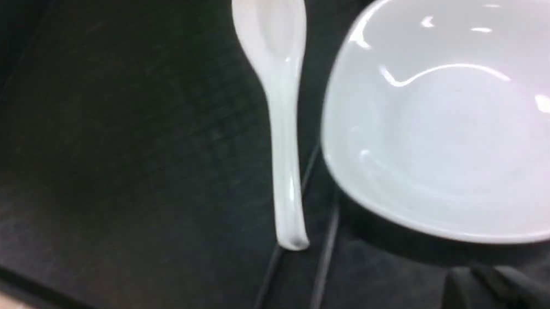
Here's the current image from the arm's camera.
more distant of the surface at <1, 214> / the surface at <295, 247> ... the surface at <1, 214>
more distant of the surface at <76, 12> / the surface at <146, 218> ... the surface at <76, 12>
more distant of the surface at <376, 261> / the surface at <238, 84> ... the surface at <238, 84>
